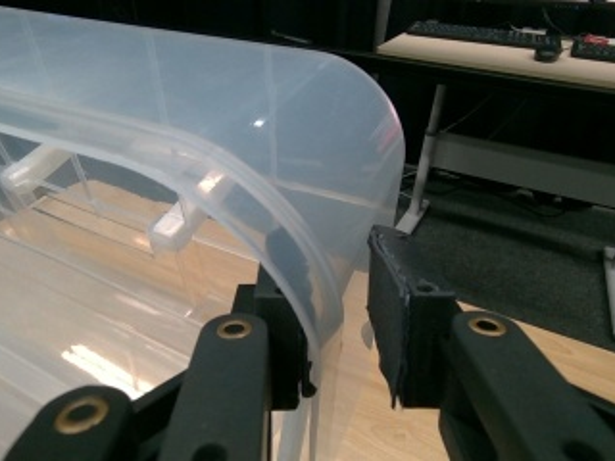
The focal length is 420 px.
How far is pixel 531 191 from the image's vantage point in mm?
1923

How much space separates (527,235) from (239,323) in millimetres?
1875

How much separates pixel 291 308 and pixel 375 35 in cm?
198.1

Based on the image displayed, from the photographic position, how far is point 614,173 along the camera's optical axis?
1412 mm

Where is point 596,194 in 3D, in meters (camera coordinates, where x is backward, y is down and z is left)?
(-1.467, -0.124, -1.011)

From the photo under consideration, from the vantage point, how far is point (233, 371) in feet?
0.197

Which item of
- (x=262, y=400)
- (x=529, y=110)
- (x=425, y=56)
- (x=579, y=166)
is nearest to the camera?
(x=262, y=400)

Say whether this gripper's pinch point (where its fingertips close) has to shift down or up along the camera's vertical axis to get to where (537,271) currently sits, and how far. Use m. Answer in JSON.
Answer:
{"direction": "down", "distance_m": 0.144}

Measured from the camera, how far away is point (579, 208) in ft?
6.116

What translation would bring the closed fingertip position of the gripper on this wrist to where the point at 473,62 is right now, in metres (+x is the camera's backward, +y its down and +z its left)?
(-0.923, -0.423, -0.404)

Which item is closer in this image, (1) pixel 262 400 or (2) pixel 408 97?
(1) pixel 262 400

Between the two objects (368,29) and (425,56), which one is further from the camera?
(368,29)

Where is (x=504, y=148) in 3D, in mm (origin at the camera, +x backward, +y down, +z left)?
(-1536, -299, -721)

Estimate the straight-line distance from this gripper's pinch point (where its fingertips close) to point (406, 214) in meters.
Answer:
1.688

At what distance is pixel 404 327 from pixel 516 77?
1.084 meters

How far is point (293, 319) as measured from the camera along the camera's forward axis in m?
0.077

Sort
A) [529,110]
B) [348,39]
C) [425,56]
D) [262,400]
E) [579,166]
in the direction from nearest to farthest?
1. [262,400]
2. [425,56]
3. [579,166]
4. [529,110]
5. [348,39]

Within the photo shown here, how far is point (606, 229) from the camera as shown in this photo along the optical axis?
1.762 meters

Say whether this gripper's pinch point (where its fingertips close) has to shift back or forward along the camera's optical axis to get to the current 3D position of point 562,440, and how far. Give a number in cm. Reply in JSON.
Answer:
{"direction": "back", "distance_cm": 6.5}

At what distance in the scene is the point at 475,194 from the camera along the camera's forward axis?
1.964 metres

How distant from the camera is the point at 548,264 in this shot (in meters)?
1.566

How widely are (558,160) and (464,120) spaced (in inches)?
16.71

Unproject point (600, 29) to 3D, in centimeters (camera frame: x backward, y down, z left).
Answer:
(-131.3, -63.0, -91.8)

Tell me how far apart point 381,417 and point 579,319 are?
1.299m

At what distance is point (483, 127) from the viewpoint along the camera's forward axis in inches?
69.88

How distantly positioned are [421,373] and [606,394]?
0.404m
